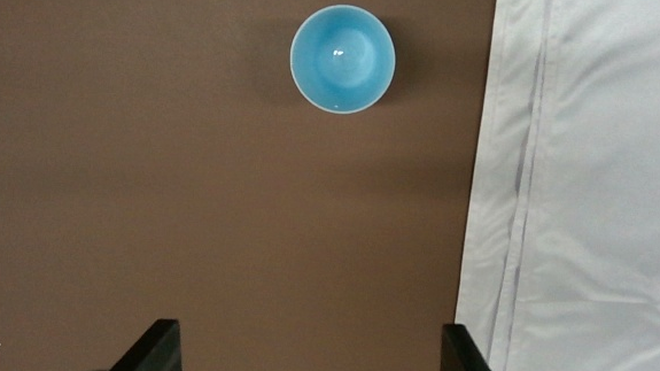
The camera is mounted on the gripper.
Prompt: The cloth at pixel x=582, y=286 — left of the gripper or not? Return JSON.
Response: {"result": false}

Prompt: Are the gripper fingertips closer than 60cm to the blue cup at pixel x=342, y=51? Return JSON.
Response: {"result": true}

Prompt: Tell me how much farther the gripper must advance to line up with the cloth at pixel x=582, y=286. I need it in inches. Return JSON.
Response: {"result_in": 10.9}

